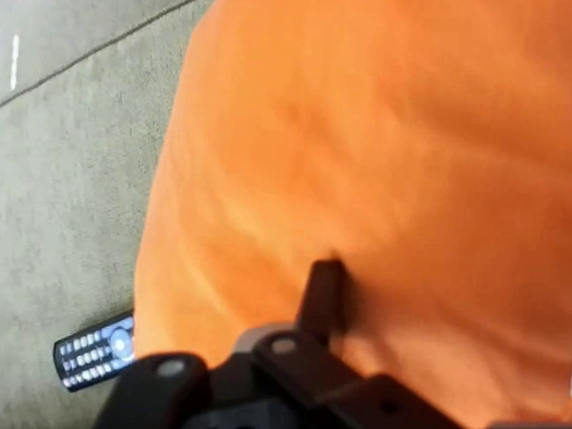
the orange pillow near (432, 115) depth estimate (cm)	15.0
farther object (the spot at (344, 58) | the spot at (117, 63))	spot at (117, 63)
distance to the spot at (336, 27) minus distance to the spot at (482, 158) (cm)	2.4
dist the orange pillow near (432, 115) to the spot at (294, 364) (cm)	7.1
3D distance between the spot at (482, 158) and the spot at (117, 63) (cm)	50.4
